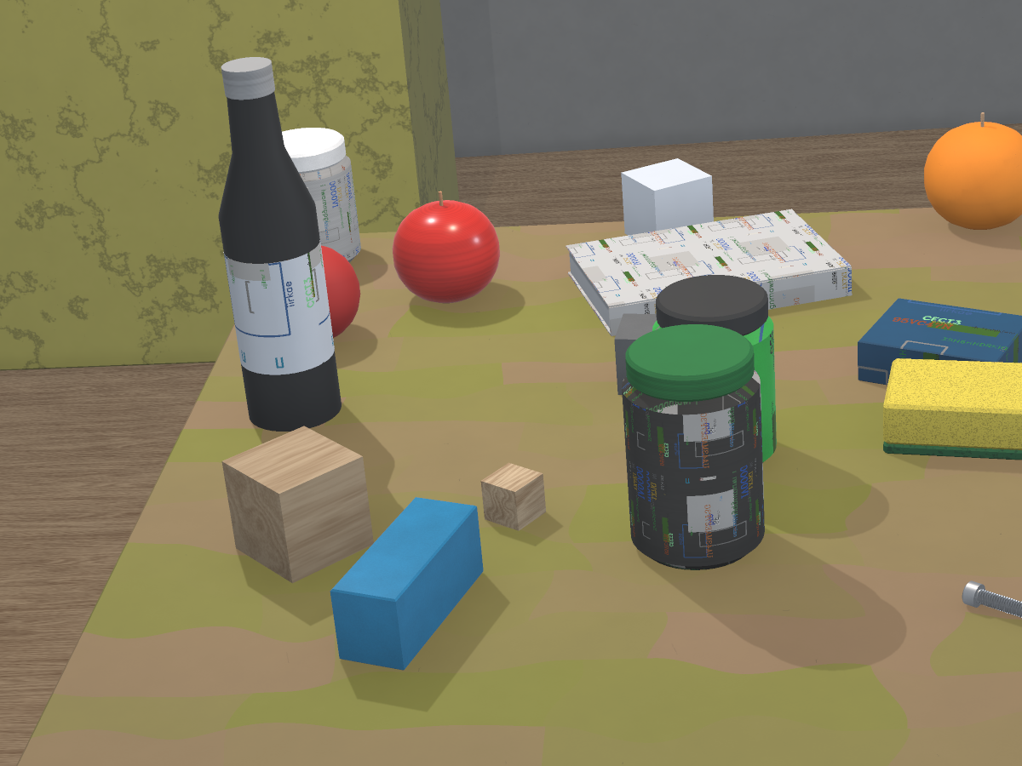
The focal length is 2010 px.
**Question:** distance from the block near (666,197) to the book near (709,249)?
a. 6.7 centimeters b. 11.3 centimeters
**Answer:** a.

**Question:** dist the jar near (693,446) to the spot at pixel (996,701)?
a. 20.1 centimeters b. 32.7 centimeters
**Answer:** a.

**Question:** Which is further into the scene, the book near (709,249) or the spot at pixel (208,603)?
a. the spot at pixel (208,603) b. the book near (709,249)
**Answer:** b.

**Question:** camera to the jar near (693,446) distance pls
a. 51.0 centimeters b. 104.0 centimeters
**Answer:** b.

